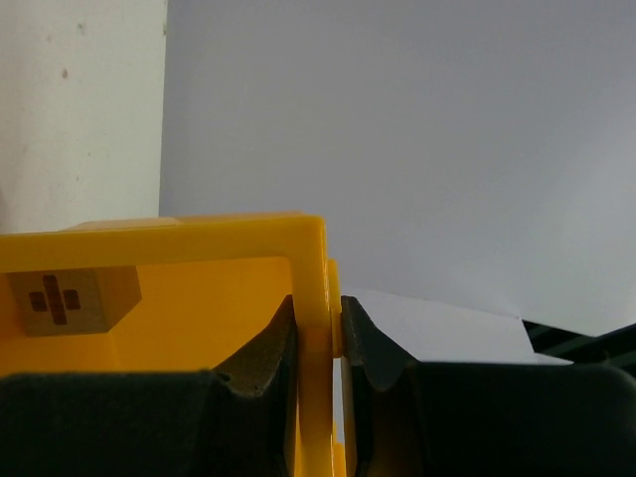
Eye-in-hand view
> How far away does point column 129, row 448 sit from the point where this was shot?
3.0 cm
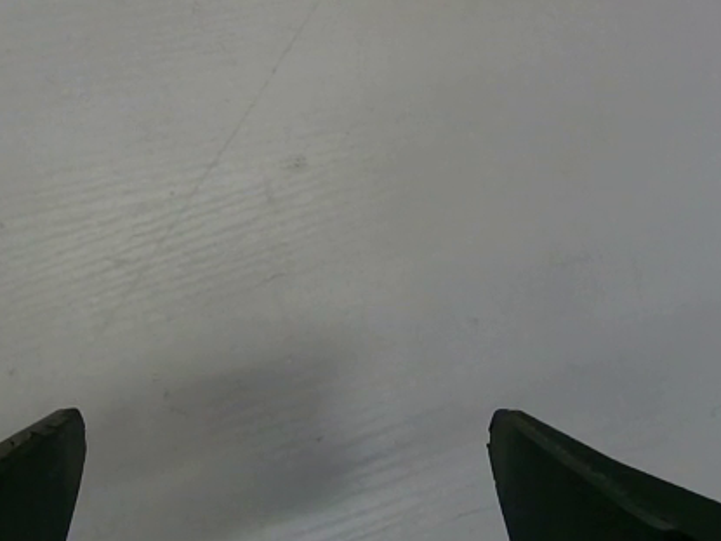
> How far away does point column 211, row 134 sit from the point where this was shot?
20.4 cm
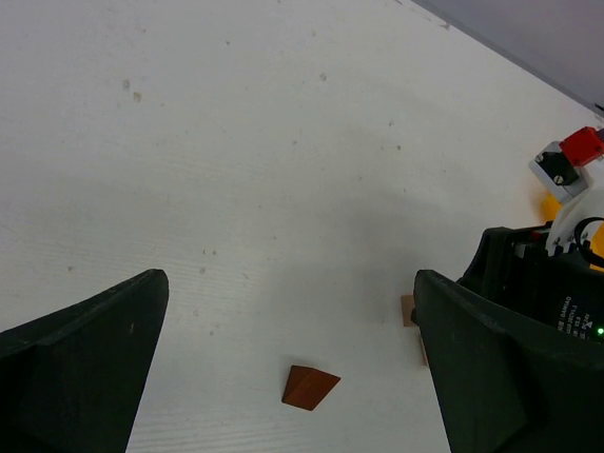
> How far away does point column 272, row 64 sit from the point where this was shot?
37.7 cm
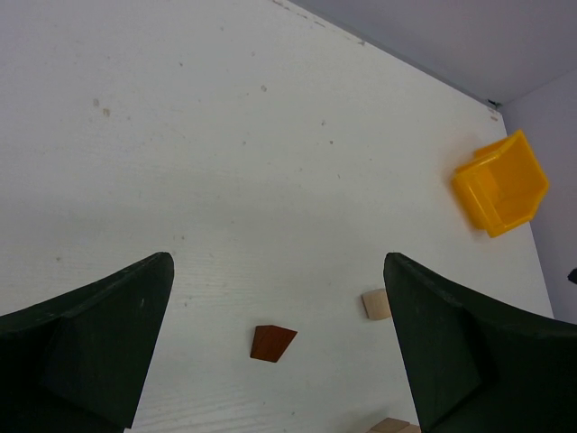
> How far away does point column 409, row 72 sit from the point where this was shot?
62.3 cm
